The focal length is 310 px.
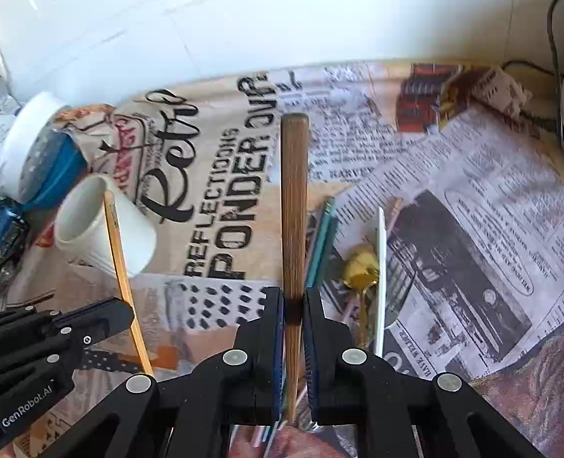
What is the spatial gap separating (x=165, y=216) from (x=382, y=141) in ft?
0.89

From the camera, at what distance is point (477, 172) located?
28.1 cm

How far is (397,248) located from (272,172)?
0.16 meters

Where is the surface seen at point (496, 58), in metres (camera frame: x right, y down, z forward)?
(0.291, -0.231, 0.293)

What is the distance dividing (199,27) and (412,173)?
0.32 meters

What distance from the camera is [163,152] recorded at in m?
0.42

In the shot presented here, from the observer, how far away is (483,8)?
240 mm

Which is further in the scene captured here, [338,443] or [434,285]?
[434,285]

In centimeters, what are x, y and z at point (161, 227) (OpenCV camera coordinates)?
(-14.4, -0.2, 34.7)

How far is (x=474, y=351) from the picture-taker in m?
0.20

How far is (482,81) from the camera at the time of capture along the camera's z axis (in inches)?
11.99

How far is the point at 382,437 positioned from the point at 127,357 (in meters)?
0.30

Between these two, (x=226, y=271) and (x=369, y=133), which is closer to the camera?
(x=226, y=271)

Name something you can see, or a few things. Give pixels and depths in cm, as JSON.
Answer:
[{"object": "gold metal spoon", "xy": [360, 270], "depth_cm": 26.0}]

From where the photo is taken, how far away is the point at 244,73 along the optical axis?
367 millimetres

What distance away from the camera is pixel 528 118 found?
10.66 inches

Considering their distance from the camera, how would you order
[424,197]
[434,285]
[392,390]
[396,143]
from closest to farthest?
[392,390] < [434,285] < [424,197] < [396,143]

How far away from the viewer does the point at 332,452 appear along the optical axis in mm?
194
